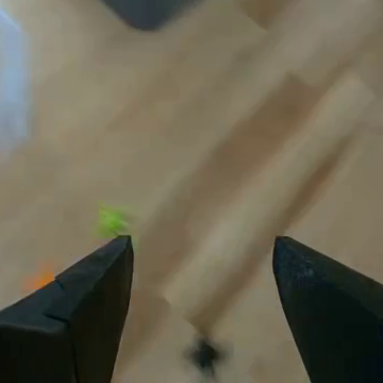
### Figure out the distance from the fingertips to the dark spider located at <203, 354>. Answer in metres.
0.149

